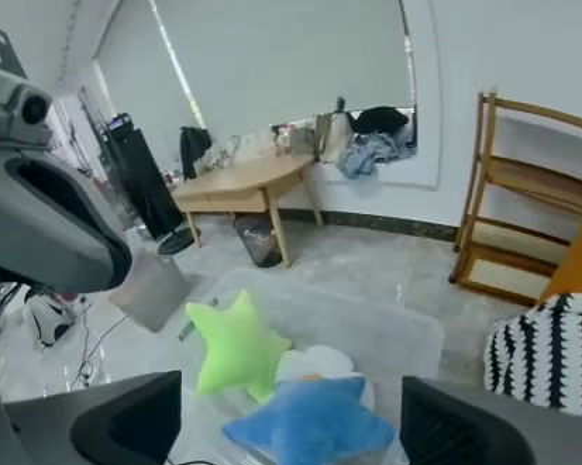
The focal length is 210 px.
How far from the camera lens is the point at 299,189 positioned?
4.310 feet

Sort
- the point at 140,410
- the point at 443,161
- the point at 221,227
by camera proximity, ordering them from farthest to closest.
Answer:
1. the point at 221,227
2. the point at 443,161
3. the point at 140,410

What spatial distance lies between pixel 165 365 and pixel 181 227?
164.5 cm

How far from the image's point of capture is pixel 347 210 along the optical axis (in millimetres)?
1208

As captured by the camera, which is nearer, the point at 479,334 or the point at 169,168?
the point at 479,334

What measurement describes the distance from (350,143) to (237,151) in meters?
0.793

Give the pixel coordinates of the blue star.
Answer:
(305, 430)

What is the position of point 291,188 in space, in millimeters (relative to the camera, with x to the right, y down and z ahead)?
(0, -225, 1089)

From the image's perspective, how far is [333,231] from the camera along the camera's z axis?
124.6 cm

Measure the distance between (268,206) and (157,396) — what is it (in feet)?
3.011

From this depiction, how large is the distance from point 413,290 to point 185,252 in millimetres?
1503

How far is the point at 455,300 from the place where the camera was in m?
0.650

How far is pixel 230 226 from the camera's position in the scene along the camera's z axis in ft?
5.535

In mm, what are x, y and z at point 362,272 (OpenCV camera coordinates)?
(320, 171, 902)

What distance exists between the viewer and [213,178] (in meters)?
1.264

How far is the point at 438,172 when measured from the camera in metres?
0.831

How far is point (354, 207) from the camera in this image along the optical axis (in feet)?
3.845

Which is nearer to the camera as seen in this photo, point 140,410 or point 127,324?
point 140,410
